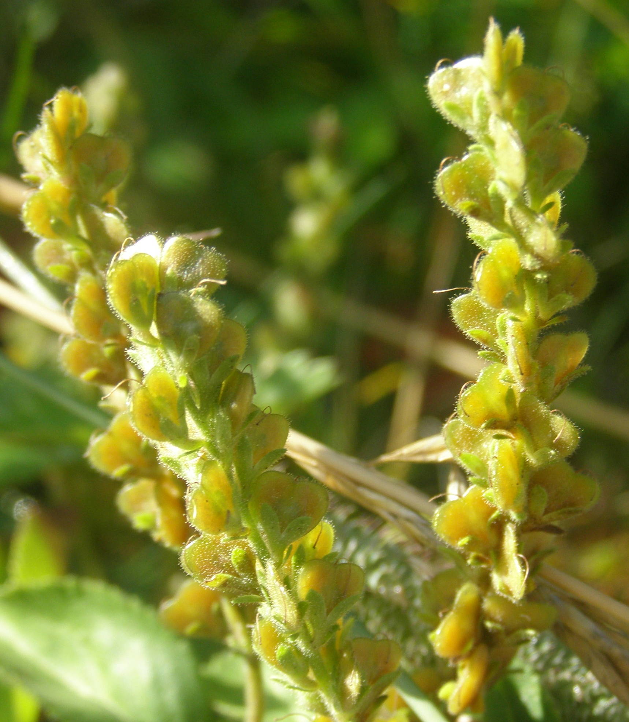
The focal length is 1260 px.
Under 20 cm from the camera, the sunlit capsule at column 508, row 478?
yes
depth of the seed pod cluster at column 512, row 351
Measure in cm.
Around 6.9 cm.
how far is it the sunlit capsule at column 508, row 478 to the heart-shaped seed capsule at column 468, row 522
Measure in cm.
It's about 0.5 cm.
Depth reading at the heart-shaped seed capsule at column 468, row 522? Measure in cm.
7.3 cm.
